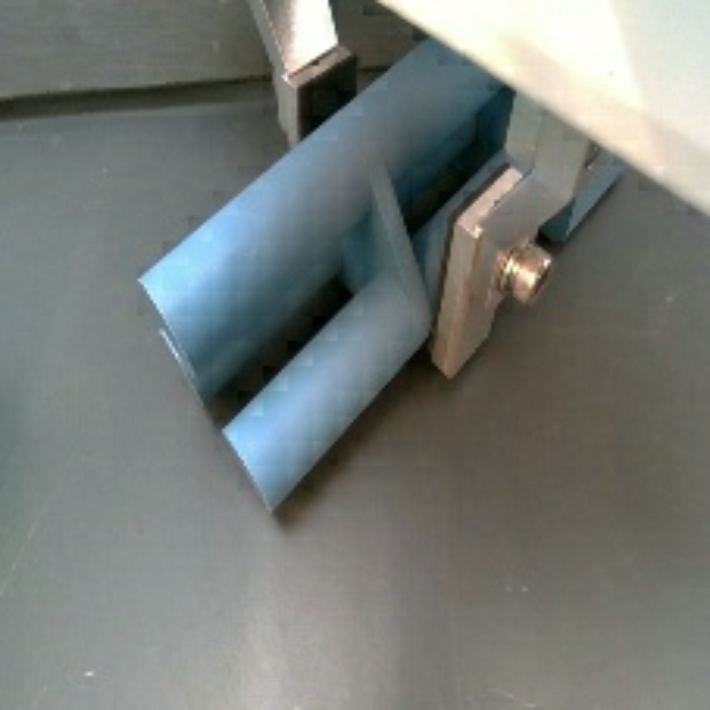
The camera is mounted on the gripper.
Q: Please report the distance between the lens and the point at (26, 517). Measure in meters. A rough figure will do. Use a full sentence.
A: The point at (26, 517) lies at roughly 0.13 m from the camera.
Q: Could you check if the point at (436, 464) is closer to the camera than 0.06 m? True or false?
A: false
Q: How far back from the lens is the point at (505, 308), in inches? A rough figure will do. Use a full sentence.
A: The point at (505, 308) is at a depth of 6 in.
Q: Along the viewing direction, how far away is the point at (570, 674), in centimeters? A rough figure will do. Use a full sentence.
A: From the viewpoint of this photo, the point at (570, 674) is 11 cm away.
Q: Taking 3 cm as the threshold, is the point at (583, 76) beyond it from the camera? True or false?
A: true
